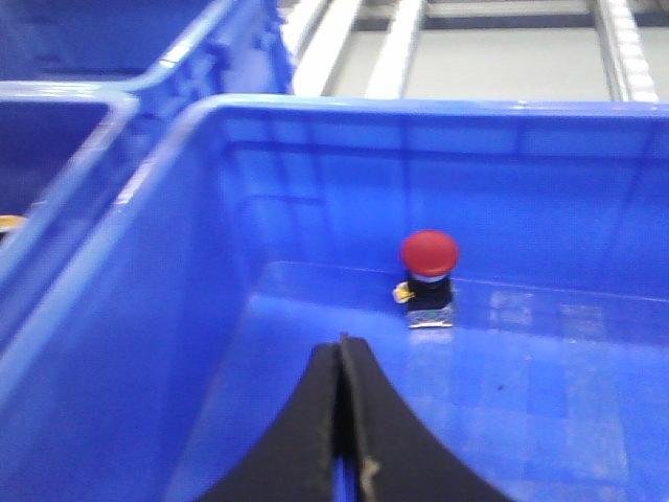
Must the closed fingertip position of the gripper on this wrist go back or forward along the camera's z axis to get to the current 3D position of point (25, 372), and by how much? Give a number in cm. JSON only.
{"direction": "forward", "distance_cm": 9.6}

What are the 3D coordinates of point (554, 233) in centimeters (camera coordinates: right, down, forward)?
(14.2, -0.4, 33.9)

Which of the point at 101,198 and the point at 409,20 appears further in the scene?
the point at 409,20

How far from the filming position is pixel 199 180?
327 mm

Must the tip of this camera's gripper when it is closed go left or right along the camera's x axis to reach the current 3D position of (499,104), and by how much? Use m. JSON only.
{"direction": "right", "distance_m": 0.090}

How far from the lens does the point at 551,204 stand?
323 millimetres

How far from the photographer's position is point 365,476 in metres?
0.068

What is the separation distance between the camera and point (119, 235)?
0.856 ft

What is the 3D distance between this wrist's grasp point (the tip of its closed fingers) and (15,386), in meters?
0.163

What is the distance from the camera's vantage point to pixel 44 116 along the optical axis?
37.4 centimetres

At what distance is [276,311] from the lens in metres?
0.400

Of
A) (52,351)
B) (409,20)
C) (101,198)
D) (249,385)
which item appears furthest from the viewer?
(409,20)

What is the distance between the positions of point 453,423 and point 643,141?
0.197 m

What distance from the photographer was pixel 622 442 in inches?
11.90

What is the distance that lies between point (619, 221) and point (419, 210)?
0.403ft

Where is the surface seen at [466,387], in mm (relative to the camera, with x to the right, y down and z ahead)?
(84, 97, 338)

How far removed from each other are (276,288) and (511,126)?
8.62 inches

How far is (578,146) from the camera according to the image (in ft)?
0.953

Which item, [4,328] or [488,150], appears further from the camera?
[488,150]

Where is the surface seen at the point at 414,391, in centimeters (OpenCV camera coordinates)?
(5.0, 10.1, 34.2)

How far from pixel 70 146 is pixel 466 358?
1.087 feet

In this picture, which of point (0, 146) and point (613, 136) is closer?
point (613, 136)

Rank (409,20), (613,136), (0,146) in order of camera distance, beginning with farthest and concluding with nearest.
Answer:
(409,20) > (0,146) > (613,136)

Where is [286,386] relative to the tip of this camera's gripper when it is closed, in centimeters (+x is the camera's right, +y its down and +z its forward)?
(-3.7, 7.0, 24.0)

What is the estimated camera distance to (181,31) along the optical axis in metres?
0.634

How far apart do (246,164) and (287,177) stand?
0.101 ft

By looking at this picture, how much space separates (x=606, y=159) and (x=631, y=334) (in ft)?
0.423
